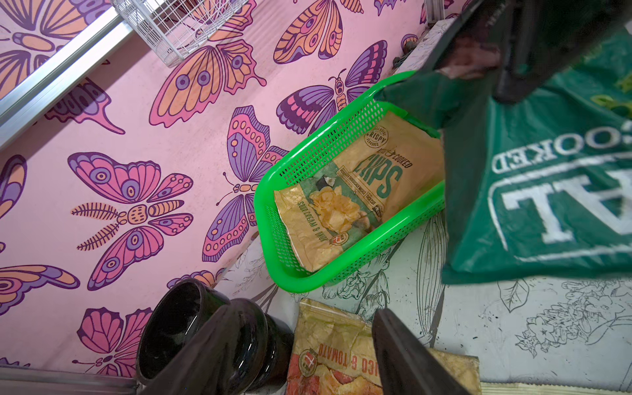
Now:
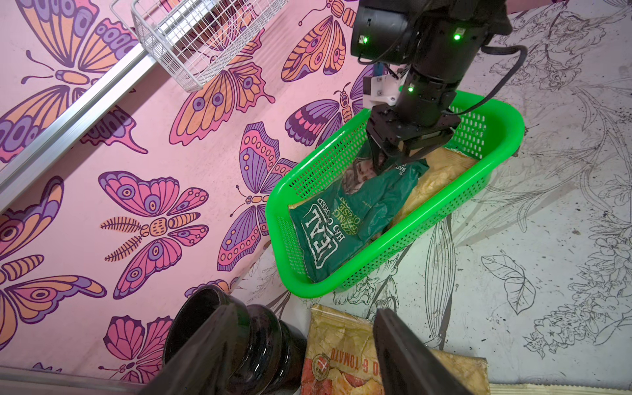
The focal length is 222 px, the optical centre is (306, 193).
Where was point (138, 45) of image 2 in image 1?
[112, 10]
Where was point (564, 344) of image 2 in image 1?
[556, 343]
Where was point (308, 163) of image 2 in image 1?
[300, 151]
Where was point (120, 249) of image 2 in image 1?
[94, 237]
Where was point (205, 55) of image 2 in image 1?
[190, 27]
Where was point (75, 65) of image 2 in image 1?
[36, 27]
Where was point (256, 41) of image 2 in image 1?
[247, 16]
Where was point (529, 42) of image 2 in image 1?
hidden
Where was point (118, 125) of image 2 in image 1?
[90, 101]
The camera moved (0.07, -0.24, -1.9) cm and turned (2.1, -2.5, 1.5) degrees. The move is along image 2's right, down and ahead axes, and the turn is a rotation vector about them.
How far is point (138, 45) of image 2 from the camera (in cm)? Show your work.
Match in image 1: (112, 10)
Lens distortion: small, but non-square pixels can throw off triangulation
Depth by eye ≈ 32.1 cm
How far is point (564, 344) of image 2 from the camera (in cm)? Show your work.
Match in image 1: (556, 343)
Lens distortion: small, but non-square pixels can throw off triangulation
Depth by eye ≈ 21.1 cm
